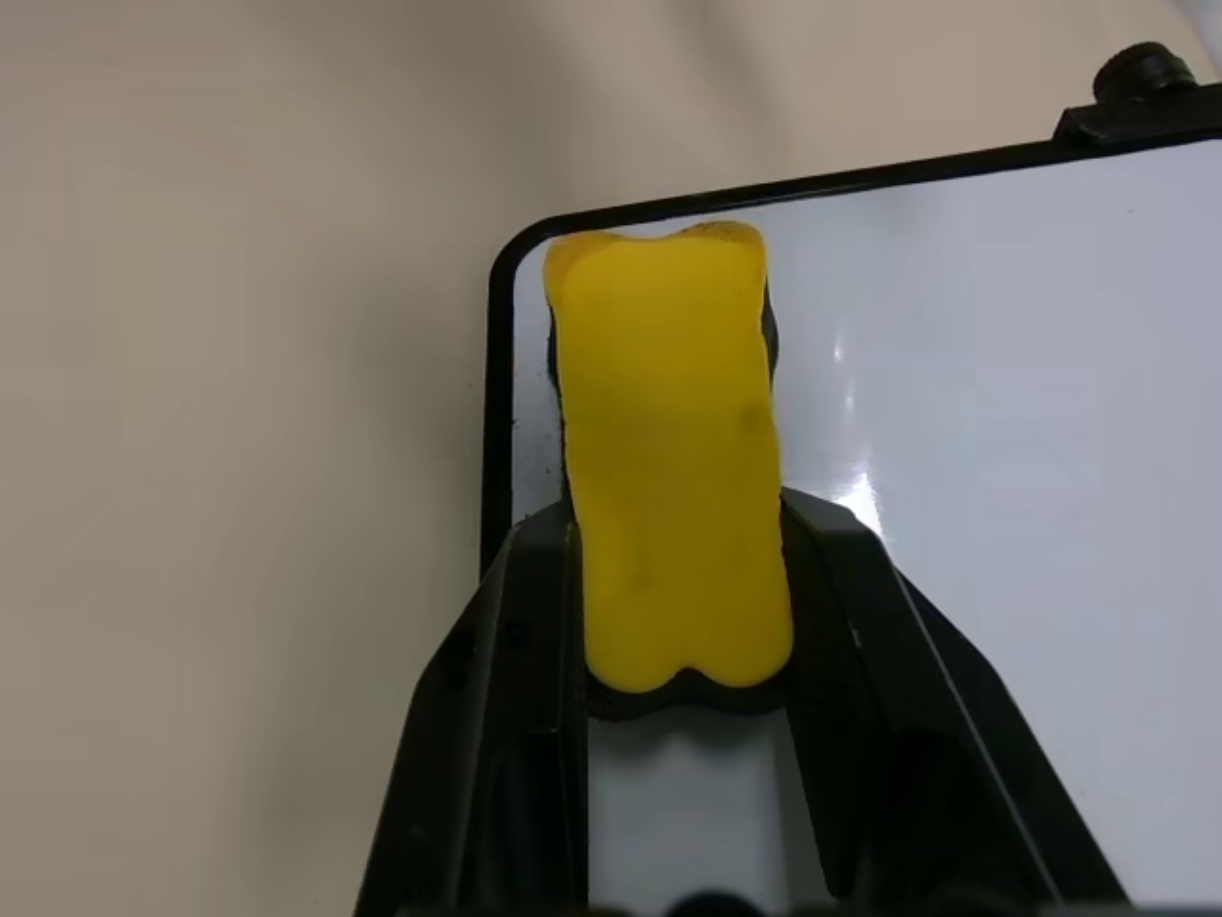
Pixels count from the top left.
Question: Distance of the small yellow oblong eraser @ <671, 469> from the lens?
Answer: 3.6 in.

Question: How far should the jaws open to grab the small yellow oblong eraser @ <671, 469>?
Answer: It's about 1.0 in across.

